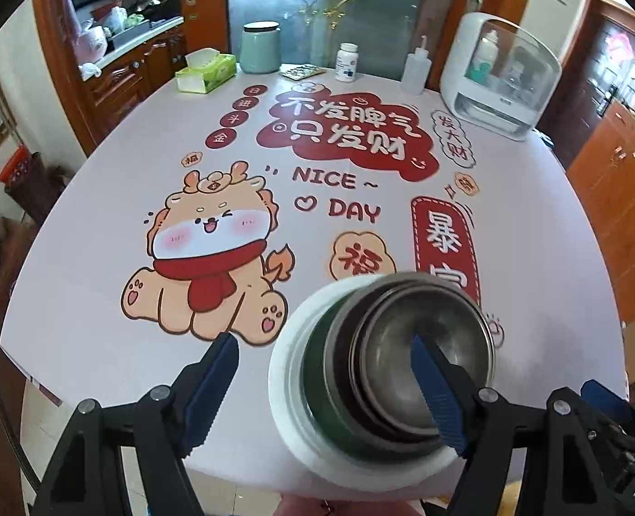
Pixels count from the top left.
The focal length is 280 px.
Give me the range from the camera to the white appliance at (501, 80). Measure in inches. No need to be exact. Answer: 18 inches
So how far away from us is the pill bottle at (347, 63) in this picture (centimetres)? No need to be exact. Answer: 56 centimetres
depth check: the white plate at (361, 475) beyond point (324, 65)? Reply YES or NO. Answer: NO
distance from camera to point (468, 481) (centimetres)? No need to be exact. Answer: 4 centimetres
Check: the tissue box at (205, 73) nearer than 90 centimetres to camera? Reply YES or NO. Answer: YES
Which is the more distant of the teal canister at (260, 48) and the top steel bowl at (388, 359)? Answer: The teal canister
